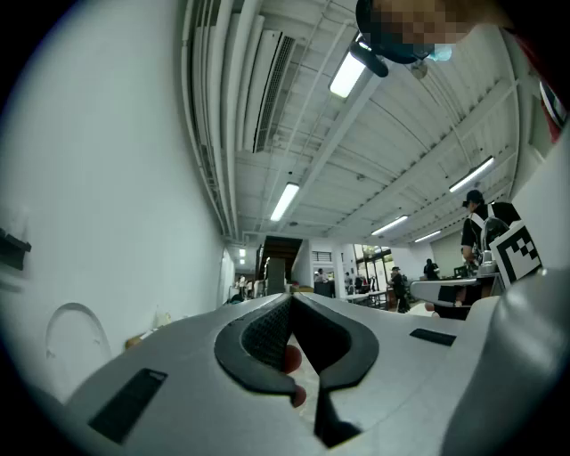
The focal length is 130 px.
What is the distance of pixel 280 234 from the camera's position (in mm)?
3758

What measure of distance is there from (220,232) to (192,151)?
7.827 ft

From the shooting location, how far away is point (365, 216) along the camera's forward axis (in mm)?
3171

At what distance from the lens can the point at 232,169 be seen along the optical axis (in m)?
1.556

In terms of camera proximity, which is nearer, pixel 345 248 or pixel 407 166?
pixel 407 166

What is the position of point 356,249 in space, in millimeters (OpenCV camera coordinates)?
(2386, 819, 4390)

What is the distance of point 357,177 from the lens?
2.077m

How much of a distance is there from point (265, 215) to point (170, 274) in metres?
2.120

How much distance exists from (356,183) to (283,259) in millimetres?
2586

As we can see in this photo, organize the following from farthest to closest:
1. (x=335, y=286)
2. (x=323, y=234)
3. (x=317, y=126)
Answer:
(x=323, y=234) → (x=335, y=286) → (x=317, y=126)

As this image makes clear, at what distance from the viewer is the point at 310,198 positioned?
2.605m

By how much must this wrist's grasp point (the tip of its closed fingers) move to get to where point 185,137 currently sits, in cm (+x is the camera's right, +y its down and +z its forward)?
(-108.5, -98.6, 93.1)

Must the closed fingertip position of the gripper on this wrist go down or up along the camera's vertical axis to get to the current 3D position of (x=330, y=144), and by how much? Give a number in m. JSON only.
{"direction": "up", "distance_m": 1.026}

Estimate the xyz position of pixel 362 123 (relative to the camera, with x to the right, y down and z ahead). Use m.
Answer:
(0.885, -1.238, 1.247)

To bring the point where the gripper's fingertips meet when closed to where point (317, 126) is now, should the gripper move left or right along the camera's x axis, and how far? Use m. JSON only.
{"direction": "right", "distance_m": 0.333}

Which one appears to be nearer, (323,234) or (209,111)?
(209,111)

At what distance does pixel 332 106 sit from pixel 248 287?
17.082ft

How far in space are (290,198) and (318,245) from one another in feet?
7.873

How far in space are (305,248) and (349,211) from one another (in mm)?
1741

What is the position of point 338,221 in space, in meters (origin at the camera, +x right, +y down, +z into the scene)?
(1.365, -0.145, 3.526)

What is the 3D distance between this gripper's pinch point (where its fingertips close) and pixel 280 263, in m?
3.585

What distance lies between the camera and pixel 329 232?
401.0 centimetres

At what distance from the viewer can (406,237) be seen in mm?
3921

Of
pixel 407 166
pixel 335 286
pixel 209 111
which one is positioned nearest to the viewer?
pixel 209 111

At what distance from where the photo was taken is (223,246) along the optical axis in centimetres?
360.4

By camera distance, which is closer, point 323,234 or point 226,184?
point 226,184

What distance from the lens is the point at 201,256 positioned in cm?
209.3
